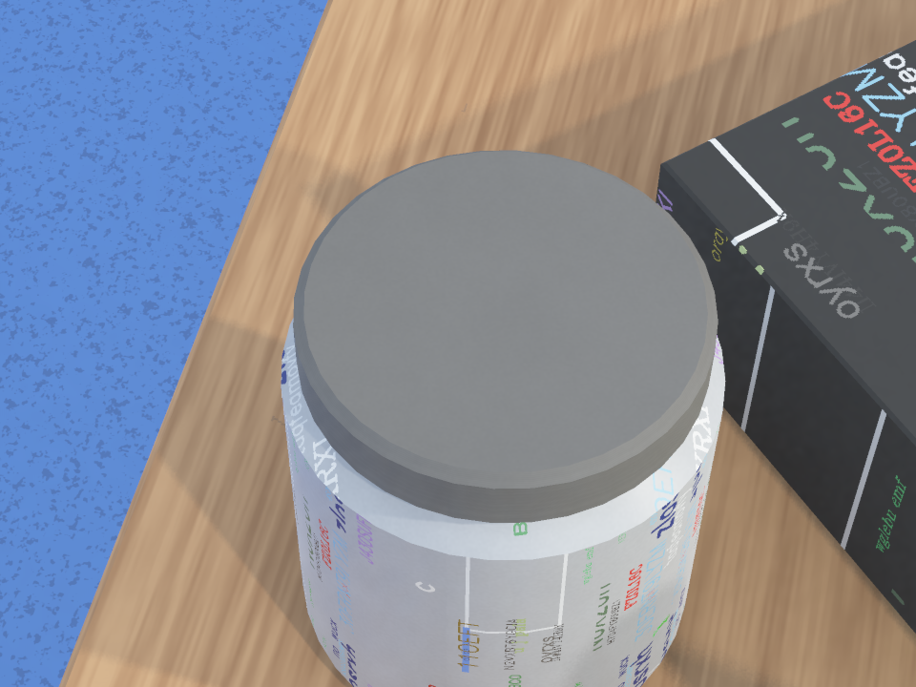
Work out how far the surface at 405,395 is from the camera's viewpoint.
~352 millimeters.
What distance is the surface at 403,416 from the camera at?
~349 millimeters.
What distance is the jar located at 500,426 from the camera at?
~348 millimeters.
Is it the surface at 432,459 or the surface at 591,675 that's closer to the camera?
The surface at 432,459.
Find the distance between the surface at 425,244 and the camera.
~372 millimeters.
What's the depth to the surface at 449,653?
~386 millimeters.
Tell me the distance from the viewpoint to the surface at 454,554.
~356 millimeters.
